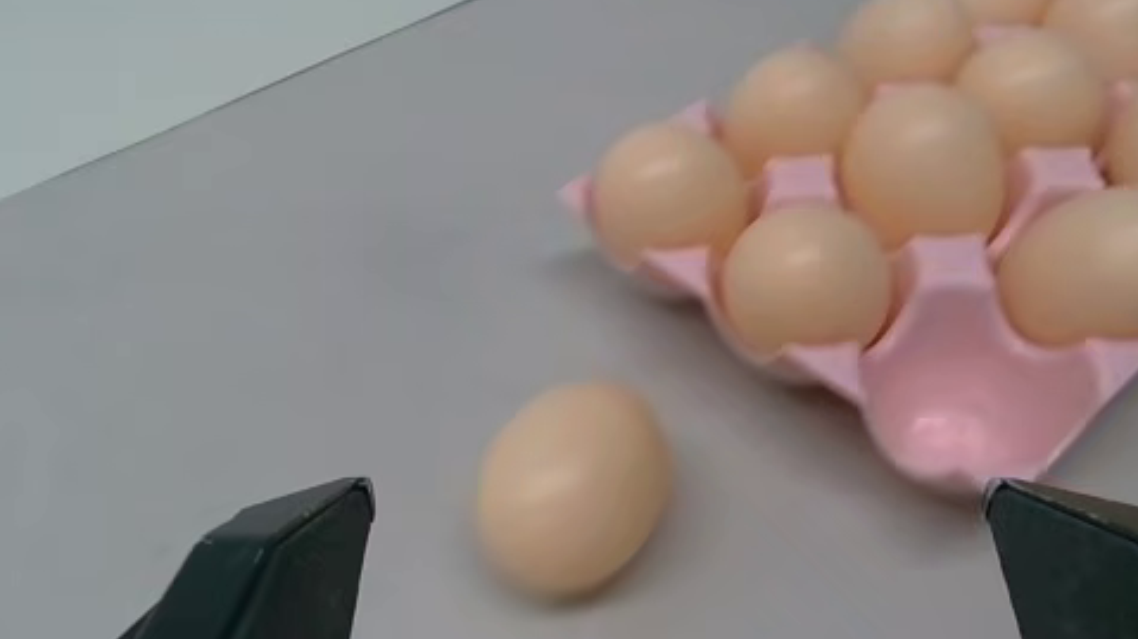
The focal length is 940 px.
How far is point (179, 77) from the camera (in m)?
0.338
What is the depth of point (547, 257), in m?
0.266
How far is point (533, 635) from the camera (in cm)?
18.9
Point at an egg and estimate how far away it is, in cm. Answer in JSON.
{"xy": [573, 492], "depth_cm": 17.7}
